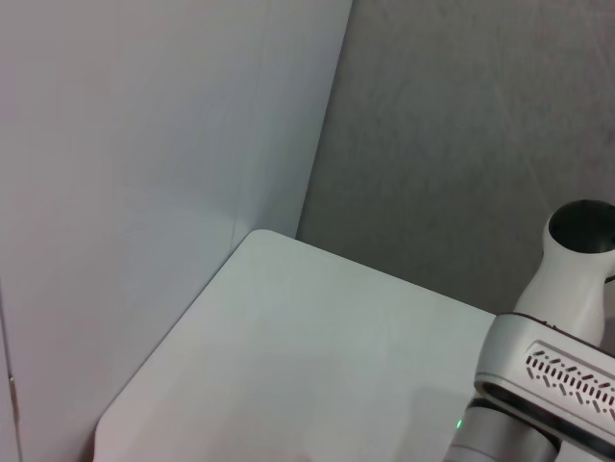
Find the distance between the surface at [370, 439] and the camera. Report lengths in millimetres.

593

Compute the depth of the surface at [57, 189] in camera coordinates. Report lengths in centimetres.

37.0

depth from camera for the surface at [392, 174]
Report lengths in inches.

42.8

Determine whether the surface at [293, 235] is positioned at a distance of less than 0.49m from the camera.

no

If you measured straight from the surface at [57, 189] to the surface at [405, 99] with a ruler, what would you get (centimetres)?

73.9

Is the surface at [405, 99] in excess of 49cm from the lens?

yes

